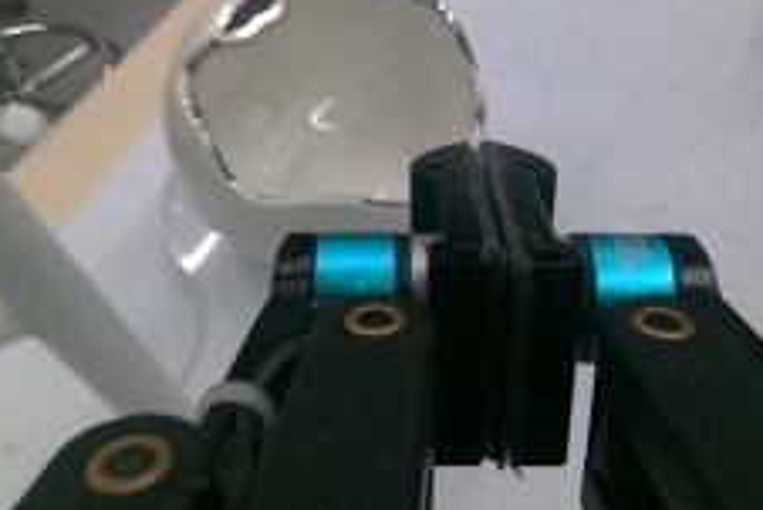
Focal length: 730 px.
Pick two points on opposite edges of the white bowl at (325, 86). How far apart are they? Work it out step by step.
Actual size ≈ 13.3 cm
Edge pixels: (170, 141), (475, 65)
Size in the image = √((475 − 170)² + (141 − 65)²) = 314 px
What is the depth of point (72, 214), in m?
0.384
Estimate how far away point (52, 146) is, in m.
0.439
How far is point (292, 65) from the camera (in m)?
0.349
